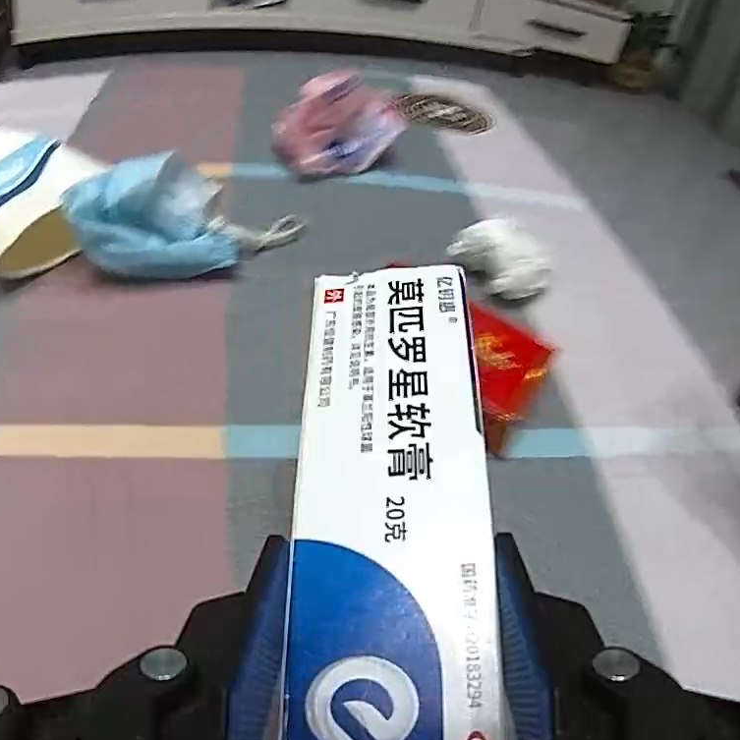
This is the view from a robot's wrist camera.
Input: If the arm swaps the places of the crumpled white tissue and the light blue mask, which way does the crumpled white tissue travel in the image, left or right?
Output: left
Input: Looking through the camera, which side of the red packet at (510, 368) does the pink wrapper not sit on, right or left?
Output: right
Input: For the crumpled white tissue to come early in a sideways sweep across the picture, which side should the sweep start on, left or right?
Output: right
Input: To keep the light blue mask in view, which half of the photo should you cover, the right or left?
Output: right
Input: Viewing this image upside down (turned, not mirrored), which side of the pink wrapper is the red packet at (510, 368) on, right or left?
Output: left
